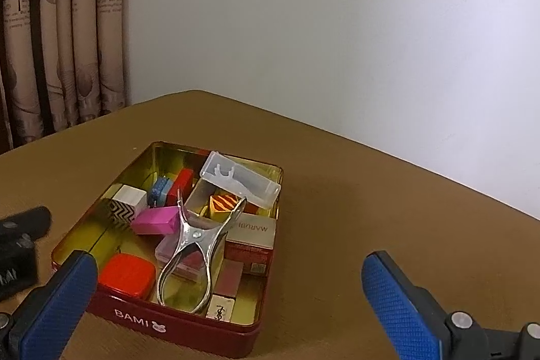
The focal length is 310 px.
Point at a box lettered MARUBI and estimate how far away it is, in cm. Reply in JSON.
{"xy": [251, 237], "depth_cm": 28.1}
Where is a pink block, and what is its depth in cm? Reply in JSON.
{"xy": [155, 221], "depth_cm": 29.4}
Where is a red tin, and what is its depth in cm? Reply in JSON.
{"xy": [181, 324], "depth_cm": 21.0}
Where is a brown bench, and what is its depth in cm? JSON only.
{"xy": [385, 224], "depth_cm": 38.7}
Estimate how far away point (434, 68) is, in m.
0.473
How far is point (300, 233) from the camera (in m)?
0.365
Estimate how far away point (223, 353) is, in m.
0.221
